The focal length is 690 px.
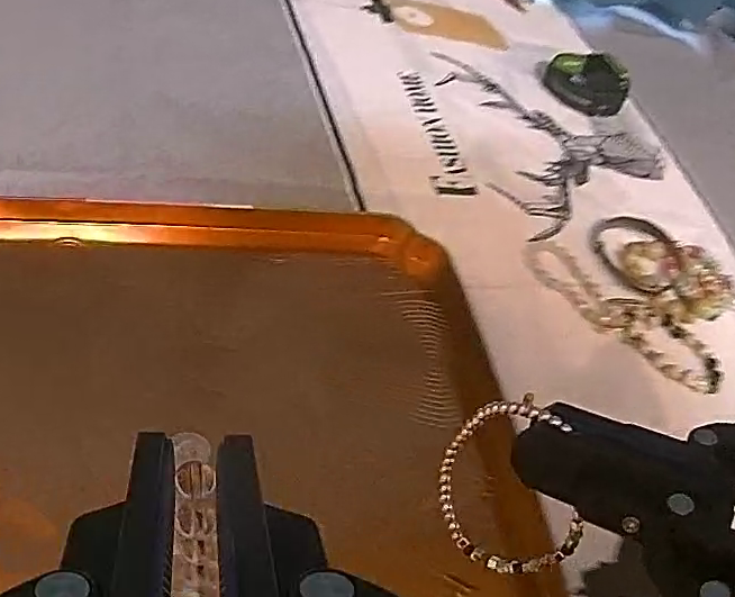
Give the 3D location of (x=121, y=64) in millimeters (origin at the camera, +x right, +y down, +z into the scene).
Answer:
(-143, -141, 379)

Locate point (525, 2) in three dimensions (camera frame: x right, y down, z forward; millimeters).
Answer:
(172, -289, 643)

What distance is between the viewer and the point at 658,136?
0.559 metres

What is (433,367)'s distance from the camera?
1.032 ft

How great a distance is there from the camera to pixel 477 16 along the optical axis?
0.577m

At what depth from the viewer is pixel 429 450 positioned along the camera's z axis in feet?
0.942

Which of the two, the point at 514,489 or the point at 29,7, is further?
the point at 29,7

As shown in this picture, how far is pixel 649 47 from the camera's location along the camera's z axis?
0.694 meters

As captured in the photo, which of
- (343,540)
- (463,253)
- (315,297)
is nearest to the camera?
(343,540)

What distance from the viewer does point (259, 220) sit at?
1.052 feet

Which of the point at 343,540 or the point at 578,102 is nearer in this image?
the point at 343,540

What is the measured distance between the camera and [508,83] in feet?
1.682

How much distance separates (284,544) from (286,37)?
16.55 inches

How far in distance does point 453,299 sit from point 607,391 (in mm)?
98

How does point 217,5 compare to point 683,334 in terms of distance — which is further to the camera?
point 217,5

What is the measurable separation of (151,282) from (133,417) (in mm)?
67

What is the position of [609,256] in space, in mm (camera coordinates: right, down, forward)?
(153, -24, 416)

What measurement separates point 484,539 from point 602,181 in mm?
291

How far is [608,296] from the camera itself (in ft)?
1.285

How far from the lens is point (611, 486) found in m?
0.156

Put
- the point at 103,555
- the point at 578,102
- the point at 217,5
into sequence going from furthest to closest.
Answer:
the point at 578,102
the point at 217,5
the point at 103,555

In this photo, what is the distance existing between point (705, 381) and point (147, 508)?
0.370 metres

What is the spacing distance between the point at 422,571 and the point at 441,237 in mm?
181
